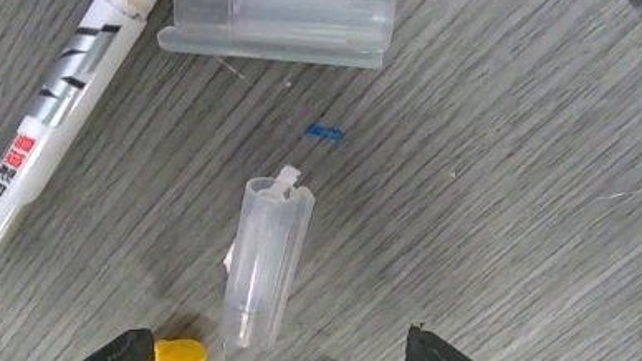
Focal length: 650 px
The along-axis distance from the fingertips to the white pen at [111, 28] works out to 0.027 m.
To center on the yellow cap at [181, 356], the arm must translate left.
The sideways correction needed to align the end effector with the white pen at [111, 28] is 0.029 m left.
